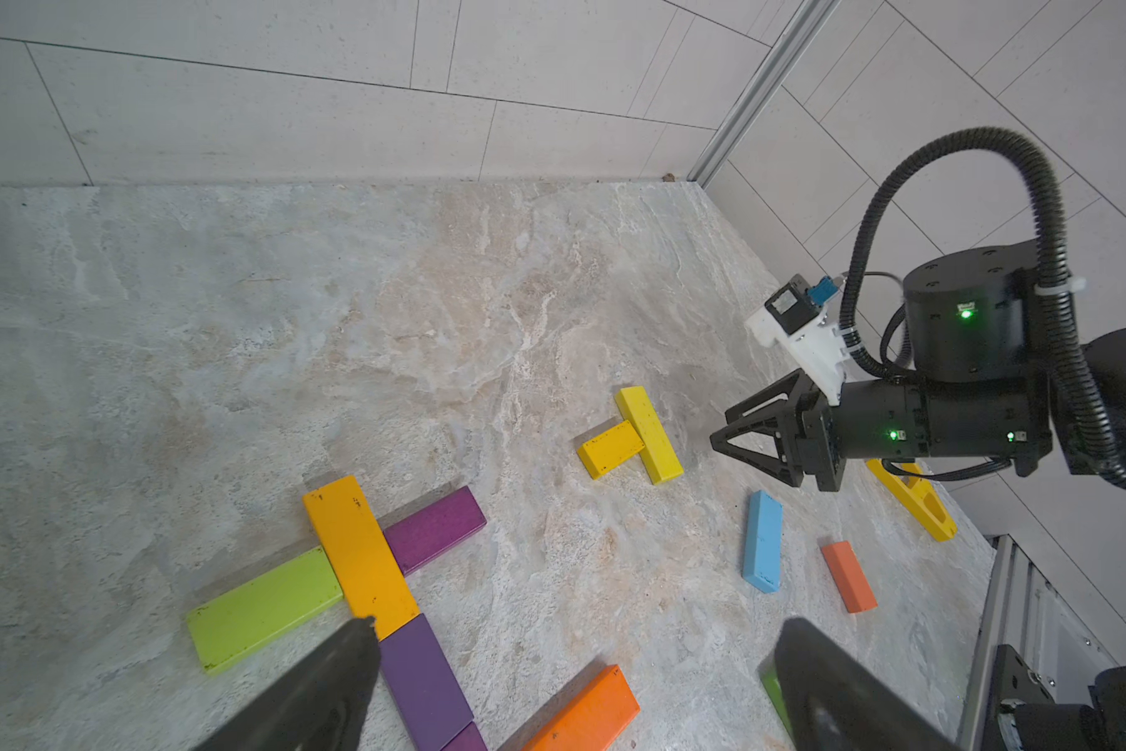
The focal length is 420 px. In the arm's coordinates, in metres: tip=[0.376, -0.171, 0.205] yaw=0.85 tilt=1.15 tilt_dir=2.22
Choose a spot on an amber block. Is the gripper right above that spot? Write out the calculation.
Amber block: at (357, 546)
Spot straight below the gripper: (444, 688)
Gap right in the picture ≈ -0.061 m
Gap up in the picture ≈ 0.061 m
Picture right, in the arm's axes = (cos(yaw), sin(yaw)) = (cos(0.85), sin(0.85)) = (0.660, 0.751)
Picture up, in the arm's axes = (-sin(yaw), cos(yaw)) = (-0.751, 0.660)
Move = gap right × picture right + gap up × picture up = -0.061 × (0.660, 0.751) + 0.061 × (-0.751, 0.660) = (-0.086, -0.006) m
Target = tip + move = (0.376, -0.171) + (-0.086, -0.006) = (0.290, -0.177) m
Length of the move = √((-0.086)² + (-0.006)²) = 0.086 m
Lined up (within 0.02 m)? 0.086 ≥ 0.02, so no
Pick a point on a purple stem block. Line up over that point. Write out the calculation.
Purple stem block: at (423, 676)
Spot straight below the gripper: (444, 688)
Gap right in the picture ≈ -0.012 m
Gap up in the picture ≈ 0.005 m
Picture right, in the arm's axes = (cos(yaw), sin(yaw)) = (cos(0.85), sin(0.85)) = (0.660, 0.751)
Picture up, in the arm's axes = (-sin(yaw), cos(yaw)) = (-0.751, 0.660)
Move = gap right × picture right + gap up × picture up = -0.012 × (0.660, 0.751) + 0.005 × (-0.751, 0.660) = (-0.012, -0.006) m
Target = tip + move = (0.376, -0.171) + (-0.012, -0.006) = (0.364, -0.177) m
Length of the move = √((-0.012)² + (-0.006)²) = 0.013 m
Lined up before moving (within 0.02 m)? 0.013 < 0.02, so yes
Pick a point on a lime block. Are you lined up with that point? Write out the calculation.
Lime block: at (263, 607)
Spot straight below the gripper: (444, 688)
Gap right in the picture ≈ -0.095 m
Gap up in the picture ≈ 0.029 m
Picture right, in the arm's axes = (cos(yaw), sin(yaw)) = (cos(0.85), sin(0.85)) = (0.660, 0.751)
Picture up, in the arm's axes = (-sin(yaw), cos(yaw)) = (-0.751, 0.660)
Move = gap right × picture right + gap up × picture up = -0.095 × (0.660, 0.751) + 0.029 × (-0.751, 0.660) = (-0.084, -0.052) m
Target = tip + move = (0.376, -0.171) + (-0.084, -0.052) = (0.292, -0.223) m
Length of the move = √((-0.084)² + (-0.052)²) = 0.099 m
Lined up (within 0.02 m)? 0.099 ≥ 0.02, so no
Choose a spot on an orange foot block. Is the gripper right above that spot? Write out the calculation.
Orange foot block: at (582, 712)
Spot straight below the gripper: (444, 688)
Gap right in the picture ≈ 0.082 m
Gap up in the picture ≈ -0.009 m
Picture right, in the arm's axes = (cos(yaw), sin(yaw)) = (cos(0.85), sin(0.85)) = (0.660, 0.751)
Picture up, in the arm's axes = (-sin(yaw), cos(yaw)) = (-0.751, 0.660)
Move = gap right × picture right + gap up × picture up = 0.082 × (0.660, 0.751) + (-0.009) × (-0.751, 0.660) = (0.061, 0.056) m
Target = tip + move = (0.376, -0.171) + (0.061, 0.056) = (0.437, -0.115) m
Length of the move = √(0.061² + 0.056²) = 0.083 m
Lined up (within 0.02 m)? 0.083 ≥ 0.02, so no
